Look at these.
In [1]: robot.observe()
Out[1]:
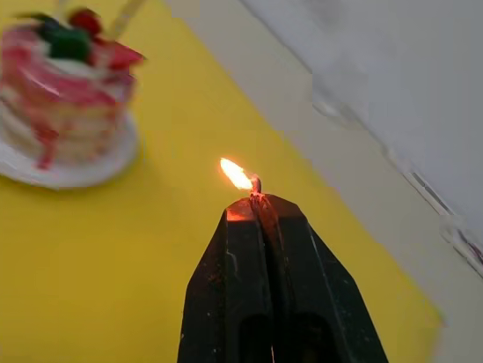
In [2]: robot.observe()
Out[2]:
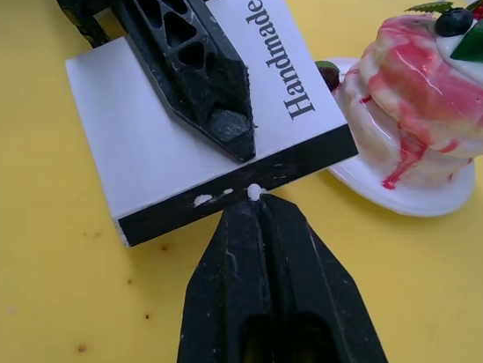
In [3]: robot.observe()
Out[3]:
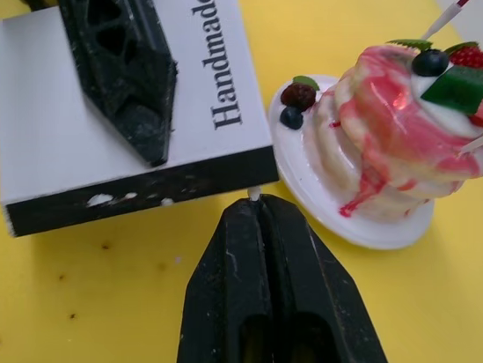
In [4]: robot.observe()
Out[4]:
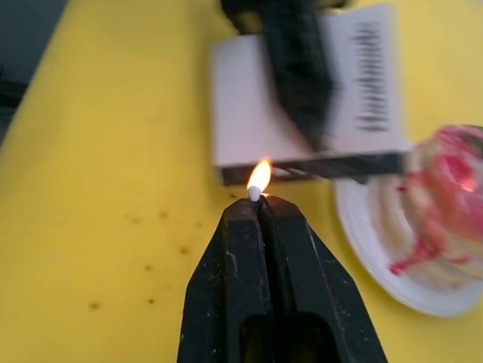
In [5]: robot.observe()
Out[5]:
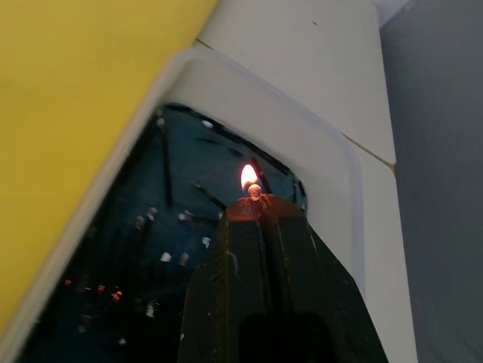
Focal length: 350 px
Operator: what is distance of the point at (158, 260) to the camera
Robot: 17.3cm
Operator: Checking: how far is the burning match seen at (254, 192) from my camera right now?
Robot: 9.7cm
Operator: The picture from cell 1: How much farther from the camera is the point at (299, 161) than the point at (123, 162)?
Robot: 18.1cm
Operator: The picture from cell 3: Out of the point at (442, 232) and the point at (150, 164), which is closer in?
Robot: The point at (150, 164)
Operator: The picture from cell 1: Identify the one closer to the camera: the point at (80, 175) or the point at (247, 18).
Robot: The point at (80, 175)
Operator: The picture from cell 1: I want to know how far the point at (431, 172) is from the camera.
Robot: 62.3cm
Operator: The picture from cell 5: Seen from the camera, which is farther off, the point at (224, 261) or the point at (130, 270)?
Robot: The point at (130, 270)
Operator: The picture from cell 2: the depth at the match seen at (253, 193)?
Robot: 10.6cm
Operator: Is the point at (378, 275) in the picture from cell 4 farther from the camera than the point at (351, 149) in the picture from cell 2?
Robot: Yes
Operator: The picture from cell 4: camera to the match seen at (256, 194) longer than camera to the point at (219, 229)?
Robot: Yes
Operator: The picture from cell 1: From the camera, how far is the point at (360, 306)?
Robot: 6.5cm
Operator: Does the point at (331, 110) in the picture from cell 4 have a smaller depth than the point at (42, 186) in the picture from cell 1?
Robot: Yes
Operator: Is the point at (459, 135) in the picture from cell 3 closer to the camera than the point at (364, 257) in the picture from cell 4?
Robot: Yes
